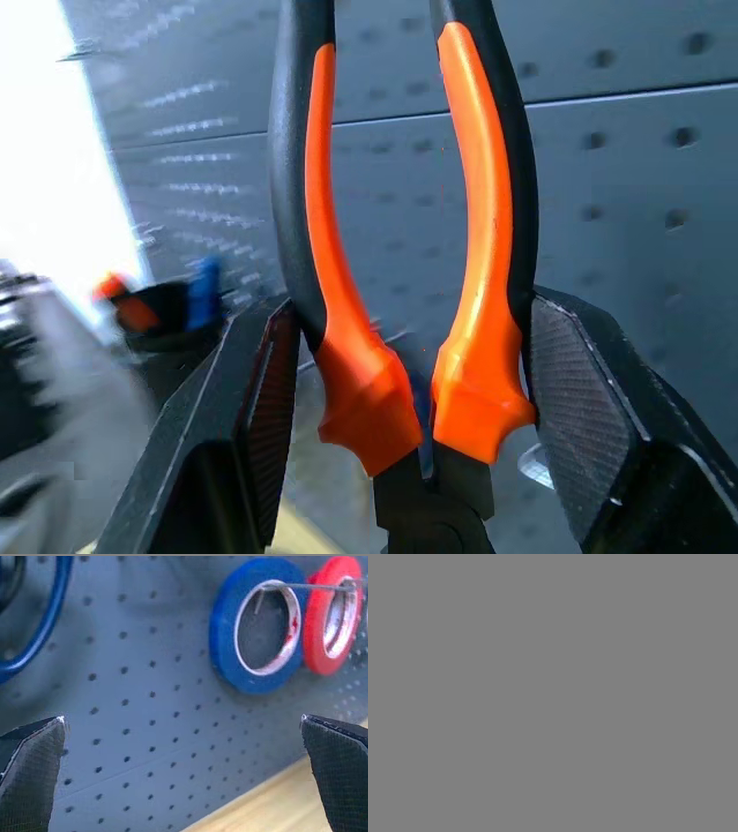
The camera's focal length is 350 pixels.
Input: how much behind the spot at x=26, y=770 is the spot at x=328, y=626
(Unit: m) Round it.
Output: About 0.30 m.
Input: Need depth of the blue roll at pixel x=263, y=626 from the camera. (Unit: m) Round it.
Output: About 0.31 m.
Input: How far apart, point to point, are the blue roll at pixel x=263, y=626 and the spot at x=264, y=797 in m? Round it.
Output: About 0.20 m.
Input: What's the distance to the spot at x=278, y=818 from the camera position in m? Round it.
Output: About 0.37 m.
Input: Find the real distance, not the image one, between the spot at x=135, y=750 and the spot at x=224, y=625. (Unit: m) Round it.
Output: About 0.12 m.
